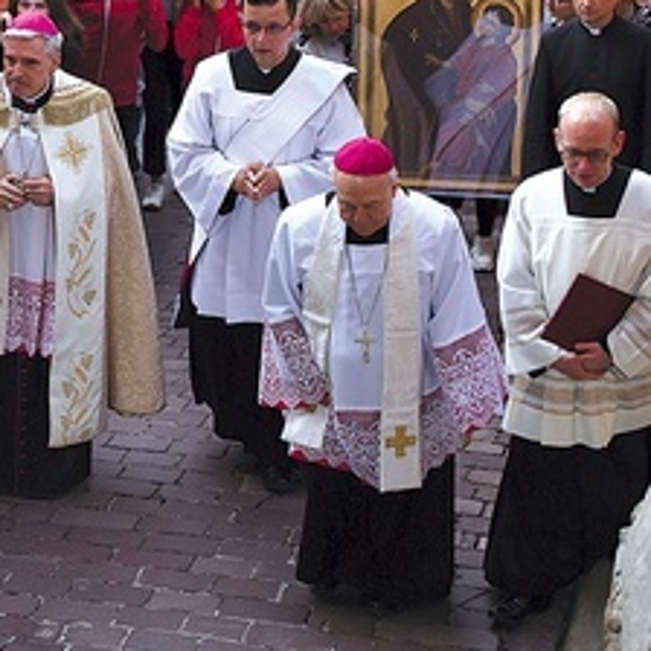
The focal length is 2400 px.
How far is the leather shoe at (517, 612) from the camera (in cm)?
796.5
